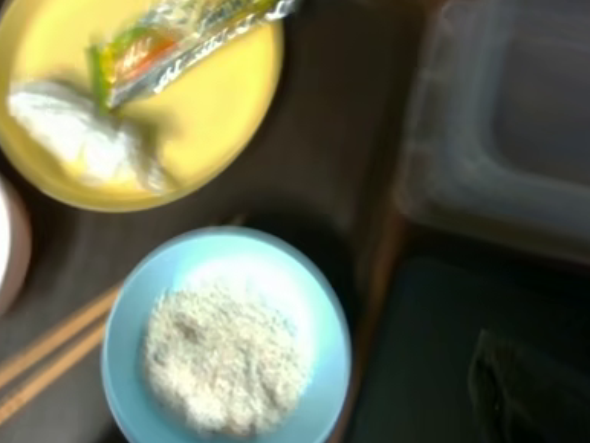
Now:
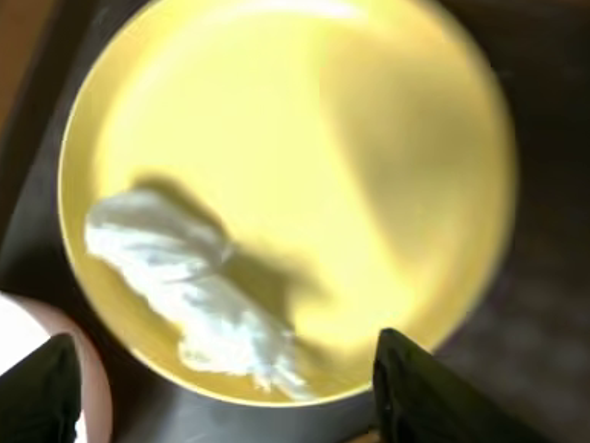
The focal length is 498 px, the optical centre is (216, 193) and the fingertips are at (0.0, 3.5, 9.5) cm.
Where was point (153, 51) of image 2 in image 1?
out of view
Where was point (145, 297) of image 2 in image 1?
[49, 136]
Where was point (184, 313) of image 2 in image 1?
[77, 140]
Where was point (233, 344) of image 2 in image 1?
[111, 152]
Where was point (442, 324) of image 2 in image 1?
[246, 139]
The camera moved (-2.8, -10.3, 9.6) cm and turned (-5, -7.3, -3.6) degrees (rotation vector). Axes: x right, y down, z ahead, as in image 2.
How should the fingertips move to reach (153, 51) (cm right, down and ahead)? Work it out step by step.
Same point in image 1: out of view, so can't triangulate
Depth by eye ~ 23.4 cm
Right of the camera = (x - centre x) * depth / focal length = (153 - 216) * 23.4 / 498 = -3.0 cm
Down from the camera = (y - centre y) * depth / focal length = (51 - 193) * 23.4 / 498 = -6.7 cm
Offset = (right, down, depth) - fingertips = (-3.0, -6.7, 23.4) - (0.0, 3.5, 9.5) = (-3.0, -10.2, 13.9) cm
Between the fingers? no
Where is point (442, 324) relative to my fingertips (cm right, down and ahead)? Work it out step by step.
Same point in image 1: (246, 139)
Lens distortion: small
With the camera's turn undone = (246, 139) rotated by (5, 7.3, 3.6) degrees = (316, 97)
Shift in y = 97 - 324 = -227 px
Pixels from centre = 97 - 193 = -96 px
Depth = (focal length * move down - pixels from centre * move ahead) / shift = (498 * (-10.3) - (-96) * 9.6) / (-227) = (-5129.4 - (-921.6)) / (-227) = -4207.8 / (-227) = 18.5 cm
Right of the camera = (x - centre x) * depth / focal length = (442 - 216) * 18.5 / 498 = 8.4 cm
Down from the camera = (y - centre y) * depth / focal length = (324 - 193) * 18.5 / 498 = 4.9 cm
Offset = (right, down, depth) - fingertips = (8.4, 4.9, 18.5) - (0.0, 3.5, 9.5) = (8.4, 1.4, 9.0) cm
Between the fingers? no
